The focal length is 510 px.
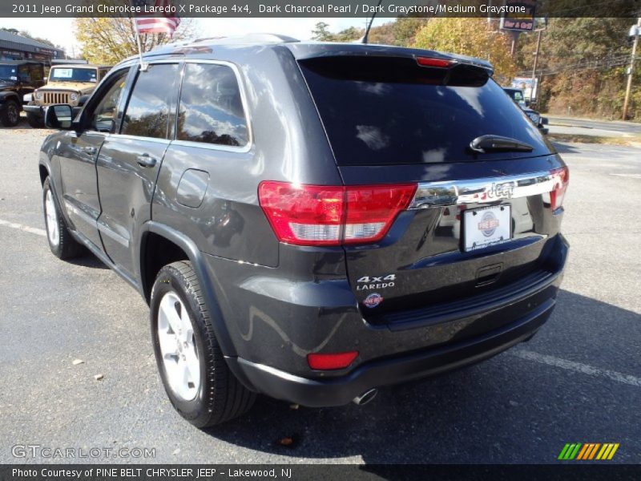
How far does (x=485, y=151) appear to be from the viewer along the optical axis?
229 centimetres

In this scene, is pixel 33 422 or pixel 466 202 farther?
pixel 33 422

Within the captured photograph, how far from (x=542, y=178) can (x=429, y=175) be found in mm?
746

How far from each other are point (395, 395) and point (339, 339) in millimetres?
1138

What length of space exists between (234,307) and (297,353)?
13.5 inches

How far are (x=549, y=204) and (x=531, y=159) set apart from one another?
27 centimetres

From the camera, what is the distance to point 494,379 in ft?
10.1

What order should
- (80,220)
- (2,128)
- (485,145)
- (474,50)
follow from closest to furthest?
(485,145) → (80,220) → (2,128) → (474,50)

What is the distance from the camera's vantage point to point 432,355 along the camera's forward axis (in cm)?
215

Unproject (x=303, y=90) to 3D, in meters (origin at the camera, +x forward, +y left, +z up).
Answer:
(2.08, 0.07, 0.61)

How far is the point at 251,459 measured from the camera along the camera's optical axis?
2393 millimetres

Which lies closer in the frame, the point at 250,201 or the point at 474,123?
the point at 250,201

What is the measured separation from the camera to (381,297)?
2.04 meters

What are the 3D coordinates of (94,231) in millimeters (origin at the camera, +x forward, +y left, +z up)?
(3701, 1625, 66)

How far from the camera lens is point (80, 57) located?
24.0 metres

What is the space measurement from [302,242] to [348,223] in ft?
0.62

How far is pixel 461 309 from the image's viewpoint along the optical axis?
2221 mm

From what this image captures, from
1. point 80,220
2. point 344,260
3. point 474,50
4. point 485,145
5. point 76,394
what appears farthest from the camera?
point 474,50

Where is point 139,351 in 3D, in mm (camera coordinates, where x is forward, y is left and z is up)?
(3311, 1170, -715)

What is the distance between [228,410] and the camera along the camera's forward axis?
2424 millimetres

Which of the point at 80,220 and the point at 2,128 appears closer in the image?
the point at 80,220

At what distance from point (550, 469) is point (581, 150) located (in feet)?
60.1

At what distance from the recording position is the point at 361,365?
2.04 m
